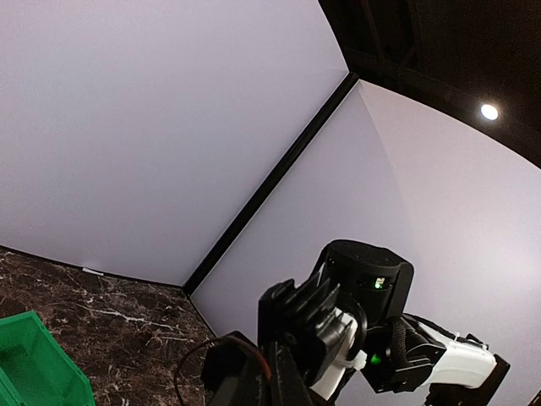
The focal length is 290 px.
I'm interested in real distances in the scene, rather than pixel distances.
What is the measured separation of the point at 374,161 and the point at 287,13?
0.477 m

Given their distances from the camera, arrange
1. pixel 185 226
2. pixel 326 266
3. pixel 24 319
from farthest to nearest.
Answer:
pixel 185 226
pixel 24 319
pixel 326 266

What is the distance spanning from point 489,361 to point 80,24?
2.693 feet

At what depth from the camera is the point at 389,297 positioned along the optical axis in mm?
199

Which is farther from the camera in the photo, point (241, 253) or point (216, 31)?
point (241, 253)

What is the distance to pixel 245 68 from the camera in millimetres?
659

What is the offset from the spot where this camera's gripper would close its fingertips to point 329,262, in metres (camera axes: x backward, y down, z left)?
(-0.107, -0.013, -0.044)

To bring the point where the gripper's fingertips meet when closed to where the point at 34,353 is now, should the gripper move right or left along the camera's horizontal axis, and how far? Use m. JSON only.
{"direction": "left", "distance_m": 0.362}

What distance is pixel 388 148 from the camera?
78.7 cm

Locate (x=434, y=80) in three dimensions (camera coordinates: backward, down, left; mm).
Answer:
(-2199, -1142, -1588)

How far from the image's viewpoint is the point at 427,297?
0.611 m

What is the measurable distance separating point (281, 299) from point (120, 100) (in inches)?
21.71

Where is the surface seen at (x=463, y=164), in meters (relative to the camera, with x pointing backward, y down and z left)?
(-0.652, -0.107, -0.542)

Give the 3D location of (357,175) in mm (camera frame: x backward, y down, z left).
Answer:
(-817, -84, -274)

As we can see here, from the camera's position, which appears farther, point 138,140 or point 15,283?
point 138,140

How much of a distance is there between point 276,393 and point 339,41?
3.377m

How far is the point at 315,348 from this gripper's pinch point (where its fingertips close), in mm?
25

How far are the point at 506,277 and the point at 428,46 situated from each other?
254.8cm

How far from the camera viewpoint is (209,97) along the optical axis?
2.116 ft

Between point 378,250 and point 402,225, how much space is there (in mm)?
558

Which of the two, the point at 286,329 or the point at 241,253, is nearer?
the point at 286,329

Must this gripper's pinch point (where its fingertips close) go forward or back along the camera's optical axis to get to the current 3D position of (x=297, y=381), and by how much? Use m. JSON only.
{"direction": "back", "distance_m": 0.024}

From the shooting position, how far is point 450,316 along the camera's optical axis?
56.3cm

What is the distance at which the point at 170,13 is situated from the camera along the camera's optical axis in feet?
1.535

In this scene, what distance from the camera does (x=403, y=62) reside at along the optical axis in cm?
240.2

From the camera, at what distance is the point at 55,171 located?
0.490 m

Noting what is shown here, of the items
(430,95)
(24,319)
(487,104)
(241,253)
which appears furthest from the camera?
(430,95)
